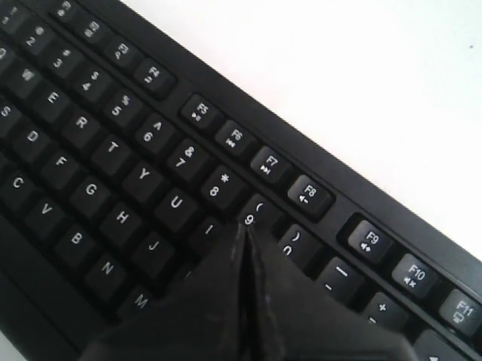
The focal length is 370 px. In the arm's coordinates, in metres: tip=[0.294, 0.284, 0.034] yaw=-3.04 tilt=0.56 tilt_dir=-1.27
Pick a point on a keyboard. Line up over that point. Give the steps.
Keyboard: pixel (134, 150)
Where the gripper would land: (251, 264)
Offset right in the picture ≈ -0.052 m
Offset up in the picture ≈ 0.046 m
Picture right, in the arm's axes = (cos(yaw), sin(yaw)) = (cos(-3.04), sin(-3.04)) = (-0.995, -0.101)
Picture up, in the arm's axes = (-sin(yaw), cos(yaw)) = (0.101, -0.995)
Move = offset right * picture right + offset up * picture up = -0.052 * (-0.995, -0.101) + 0.046 * (0.101, -0.995) = (0.056, -0.041) m
New position = tip + move = (0.294, 0.284) + (0.056, -0.041) = (0.350, 0.243) m
Length of the move = sqrt(0.056^2 + (-0.041)^2) = 0.069 m
Lined up before moving (within 0.02 m)? 0.069 >= 0.02, so no
